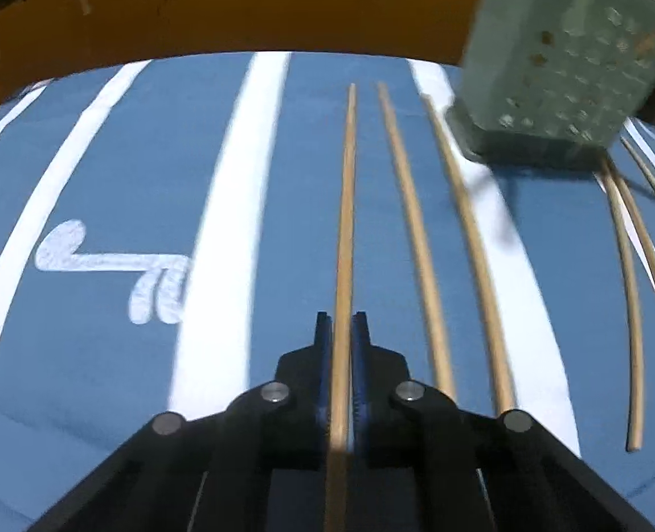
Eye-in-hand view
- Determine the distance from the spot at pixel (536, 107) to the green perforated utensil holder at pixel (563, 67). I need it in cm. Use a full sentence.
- The green perforated utensil holder at pixel (563, 67) lies at a distance from the spot at pixel (536, 107) of about 3.1 cm.
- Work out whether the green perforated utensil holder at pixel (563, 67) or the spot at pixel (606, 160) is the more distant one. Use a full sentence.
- Comparing the green perforated utensil holder at pixel (563, 67) with the spot at pixel (606, 160), the object at greater depth is the spot at pixel (606, 160).
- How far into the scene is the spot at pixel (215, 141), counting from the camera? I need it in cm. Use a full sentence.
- The distance between the lens and the spot at pixel (215, 141) is 19.3 cm.
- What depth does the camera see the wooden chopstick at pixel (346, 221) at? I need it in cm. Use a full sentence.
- The wooden chopstick at pixel (346, 221) sits 16.4 cm from the camera.
